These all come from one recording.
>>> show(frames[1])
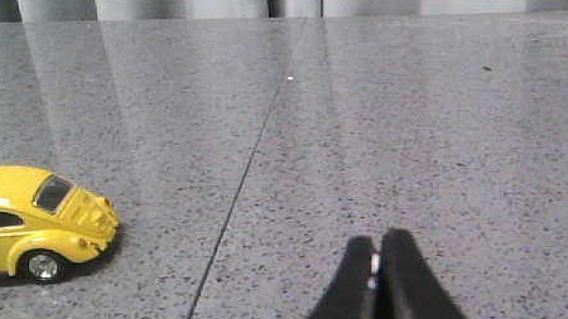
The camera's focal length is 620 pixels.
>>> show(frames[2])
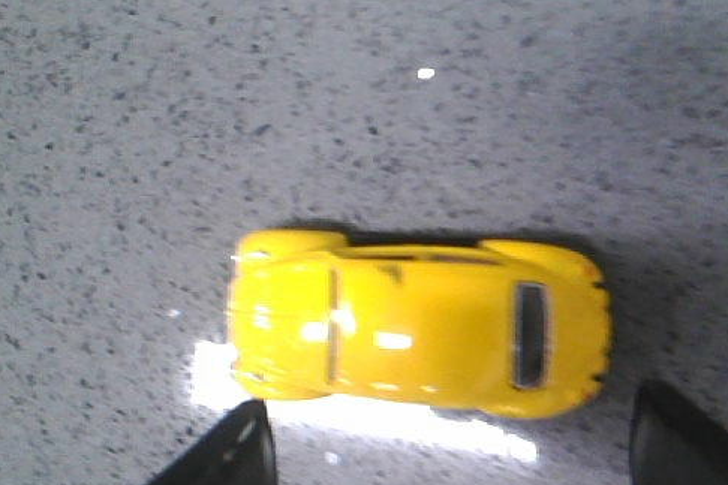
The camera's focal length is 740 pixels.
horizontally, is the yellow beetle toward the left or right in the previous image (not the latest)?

left

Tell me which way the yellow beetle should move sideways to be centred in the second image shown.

left

